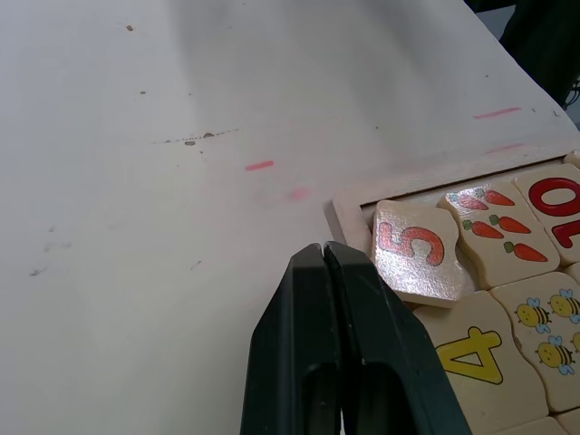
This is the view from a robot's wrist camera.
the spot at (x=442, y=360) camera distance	10.4 cm
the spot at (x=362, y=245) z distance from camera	12.5 cm
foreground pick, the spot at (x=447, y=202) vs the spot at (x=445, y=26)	the spot at (x=447, y=202)
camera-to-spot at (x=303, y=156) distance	14.7 cm
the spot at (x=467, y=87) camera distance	16.4 cm
